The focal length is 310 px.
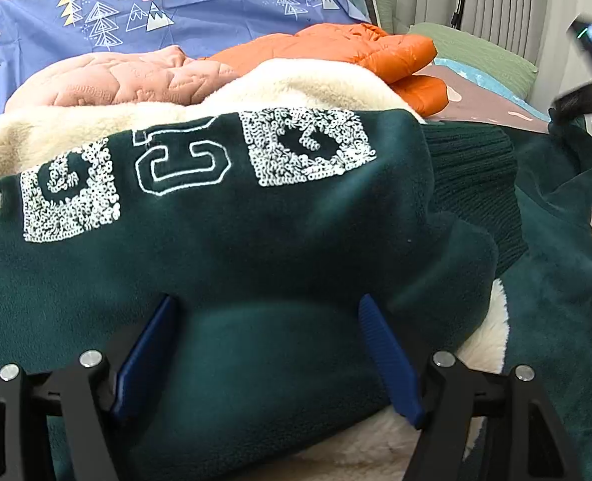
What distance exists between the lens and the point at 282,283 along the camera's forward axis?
0.108m

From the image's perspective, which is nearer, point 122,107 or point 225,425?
point 225,425

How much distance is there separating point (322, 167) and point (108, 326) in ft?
0.336

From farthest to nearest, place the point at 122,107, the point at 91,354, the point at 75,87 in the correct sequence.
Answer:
the point at 75,87 → the point at 122,107 → the point at 91,354

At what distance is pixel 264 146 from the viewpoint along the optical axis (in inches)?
4.79

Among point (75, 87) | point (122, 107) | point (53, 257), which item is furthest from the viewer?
point (75, 87)

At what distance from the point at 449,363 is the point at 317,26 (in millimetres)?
476

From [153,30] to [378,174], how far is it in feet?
2.900

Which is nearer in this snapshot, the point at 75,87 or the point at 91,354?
the point at 91,354

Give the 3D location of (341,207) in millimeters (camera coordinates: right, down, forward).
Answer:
(17, -12, 116)

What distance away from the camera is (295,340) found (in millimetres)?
96

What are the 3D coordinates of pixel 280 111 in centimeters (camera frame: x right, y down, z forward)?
(-0.6, -5.8, 12.8)

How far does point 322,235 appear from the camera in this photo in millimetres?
112

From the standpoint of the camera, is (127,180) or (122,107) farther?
(122,107)

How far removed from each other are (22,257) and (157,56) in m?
0.244

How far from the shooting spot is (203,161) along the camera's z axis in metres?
0.113

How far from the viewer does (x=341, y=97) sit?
0.166 metres

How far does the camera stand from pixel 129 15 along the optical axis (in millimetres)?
602

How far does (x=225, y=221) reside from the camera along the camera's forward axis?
10.6 cm

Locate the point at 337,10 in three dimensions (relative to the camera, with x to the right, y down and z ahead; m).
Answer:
(0.166, -0.794, 0.845)

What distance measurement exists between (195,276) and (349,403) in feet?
0.219

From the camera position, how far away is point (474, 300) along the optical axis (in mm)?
116

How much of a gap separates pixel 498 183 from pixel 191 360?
0.596 ft
